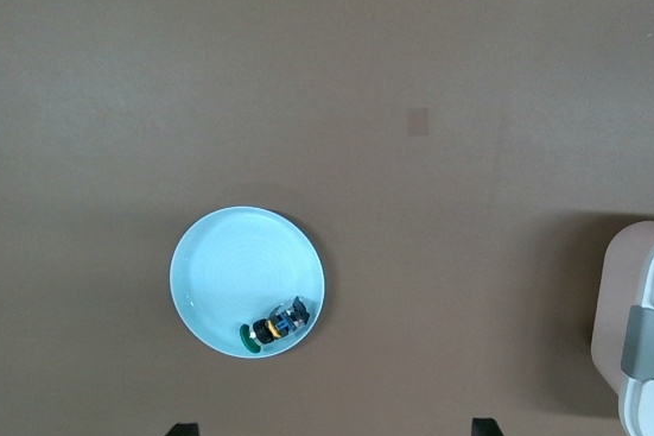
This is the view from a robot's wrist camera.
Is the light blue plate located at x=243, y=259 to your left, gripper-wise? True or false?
true
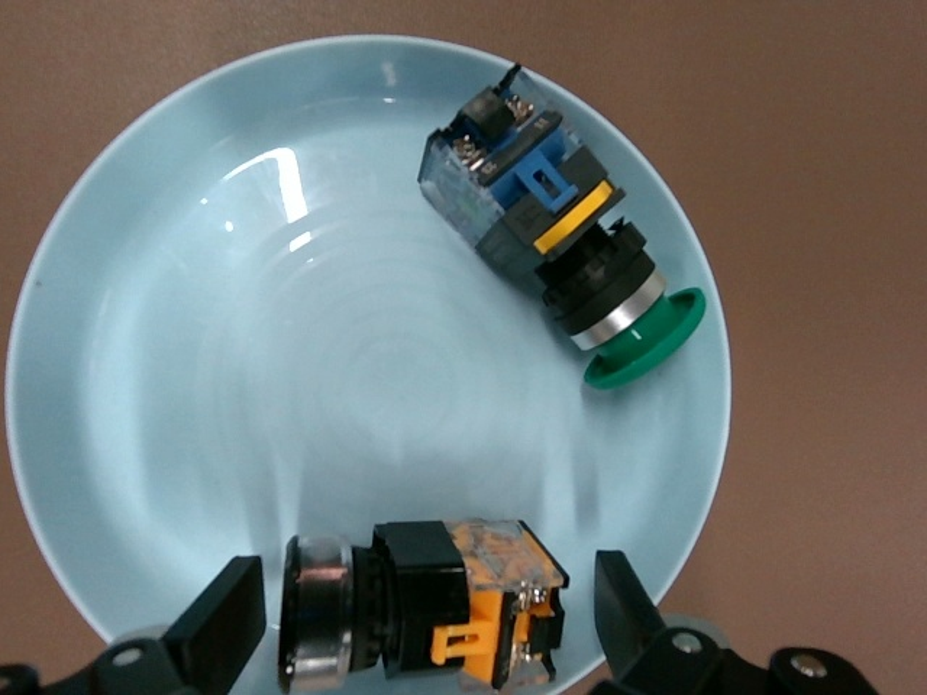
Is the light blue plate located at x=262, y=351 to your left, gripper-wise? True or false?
true
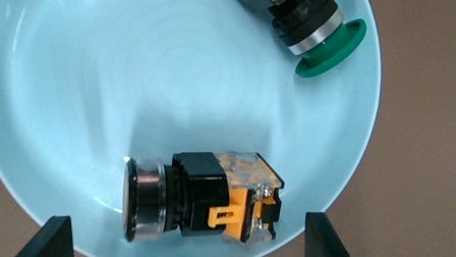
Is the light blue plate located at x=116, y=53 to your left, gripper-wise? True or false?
true
